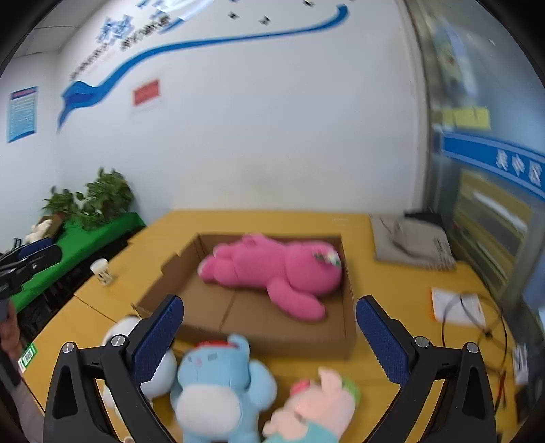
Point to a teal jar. I can't see the teal jar here.
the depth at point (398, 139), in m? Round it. The depth is 0.73 m.
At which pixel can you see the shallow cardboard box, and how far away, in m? (347, 327), 0.36 m
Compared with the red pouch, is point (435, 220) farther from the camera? This photo doesn't show any red pouch.
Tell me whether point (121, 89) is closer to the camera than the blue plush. no
